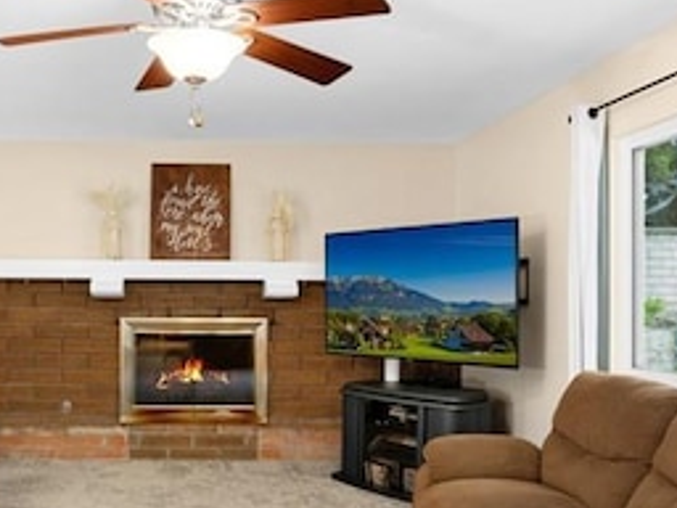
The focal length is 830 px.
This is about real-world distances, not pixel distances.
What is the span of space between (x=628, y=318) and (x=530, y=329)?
3.23 ft

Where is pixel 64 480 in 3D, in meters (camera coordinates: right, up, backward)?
(-1.80, -1.49, -5.19)

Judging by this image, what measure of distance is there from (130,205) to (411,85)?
93.6 inches

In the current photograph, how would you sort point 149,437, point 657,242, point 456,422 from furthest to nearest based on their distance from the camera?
1. point 149,437
2. point 456,422
3. point 657,242

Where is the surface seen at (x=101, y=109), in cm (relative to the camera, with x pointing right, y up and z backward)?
(-146, 89, -503)

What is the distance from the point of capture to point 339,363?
6.33m

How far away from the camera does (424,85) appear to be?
15.7 feet

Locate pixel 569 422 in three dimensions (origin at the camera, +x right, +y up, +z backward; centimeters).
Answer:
(97, -74, -380)

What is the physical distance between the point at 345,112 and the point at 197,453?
8.74 ft

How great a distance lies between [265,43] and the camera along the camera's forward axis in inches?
116

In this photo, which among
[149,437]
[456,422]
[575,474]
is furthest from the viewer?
[149,437]

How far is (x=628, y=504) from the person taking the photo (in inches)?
128

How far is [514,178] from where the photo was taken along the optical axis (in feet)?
18.1

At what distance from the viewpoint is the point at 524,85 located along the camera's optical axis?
488 cm

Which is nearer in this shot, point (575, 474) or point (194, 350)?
point (575, 474)

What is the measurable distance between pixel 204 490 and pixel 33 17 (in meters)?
3.07

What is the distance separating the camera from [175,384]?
6.12 m

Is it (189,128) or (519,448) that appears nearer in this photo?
(519,448)

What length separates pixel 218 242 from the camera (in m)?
6.15

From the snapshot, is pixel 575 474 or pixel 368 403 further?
pixel 368 403

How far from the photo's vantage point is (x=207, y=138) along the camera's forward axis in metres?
6.04

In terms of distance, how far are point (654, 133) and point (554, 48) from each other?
590 millimetres

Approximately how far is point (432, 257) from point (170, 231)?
1951mm
